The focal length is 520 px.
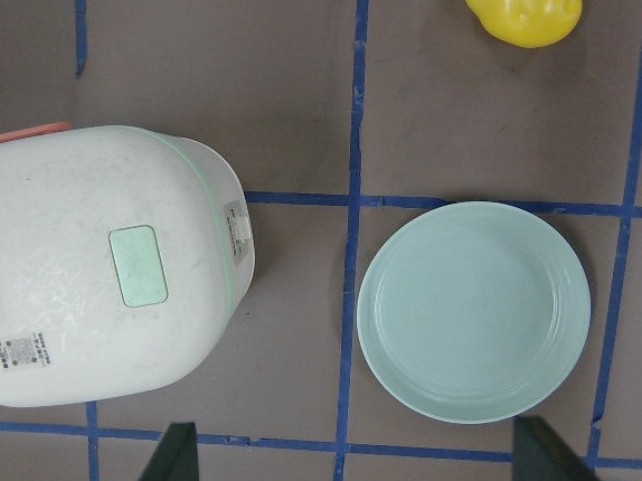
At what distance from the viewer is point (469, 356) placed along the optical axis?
0.478m

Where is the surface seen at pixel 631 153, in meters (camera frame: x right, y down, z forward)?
(0.269, -0.075, 0.448)

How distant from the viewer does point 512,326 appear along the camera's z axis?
47.1 cm

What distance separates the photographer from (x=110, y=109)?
18.14 inches

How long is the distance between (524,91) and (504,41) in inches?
1.87

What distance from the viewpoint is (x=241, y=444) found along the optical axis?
0.510 m

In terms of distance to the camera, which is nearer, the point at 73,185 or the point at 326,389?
the point at 73,185

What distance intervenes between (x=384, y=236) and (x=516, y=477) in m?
0.331

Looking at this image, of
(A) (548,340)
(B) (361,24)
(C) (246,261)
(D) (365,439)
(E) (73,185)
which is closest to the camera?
(E) (73,185)

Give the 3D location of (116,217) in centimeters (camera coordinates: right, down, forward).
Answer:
(-11.3, -1.3, 28.6)

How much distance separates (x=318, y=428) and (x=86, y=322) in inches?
11.08

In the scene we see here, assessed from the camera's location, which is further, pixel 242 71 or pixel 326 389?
pixel 326 389

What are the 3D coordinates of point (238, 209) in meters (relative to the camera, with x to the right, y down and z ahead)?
(-0.063, -0.024, 0.397)

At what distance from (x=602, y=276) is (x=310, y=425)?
0.998ft

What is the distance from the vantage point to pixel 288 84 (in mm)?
451

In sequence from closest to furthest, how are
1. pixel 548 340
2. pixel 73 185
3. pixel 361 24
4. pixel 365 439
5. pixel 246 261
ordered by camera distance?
pixel 73 185
pixel 246 261
pixel 361 24
pixel 548 340
pixel 365 439

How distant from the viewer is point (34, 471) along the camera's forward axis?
0.524m

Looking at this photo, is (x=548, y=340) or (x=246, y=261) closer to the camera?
(x=246, y=261)

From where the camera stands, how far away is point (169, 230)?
0.949 feet

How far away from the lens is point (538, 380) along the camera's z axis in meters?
0.473

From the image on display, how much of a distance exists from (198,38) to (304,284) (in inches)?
9.34

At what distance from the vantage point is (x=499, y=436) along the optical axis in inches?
19.54

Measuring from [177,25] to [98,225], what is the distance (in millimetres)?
240
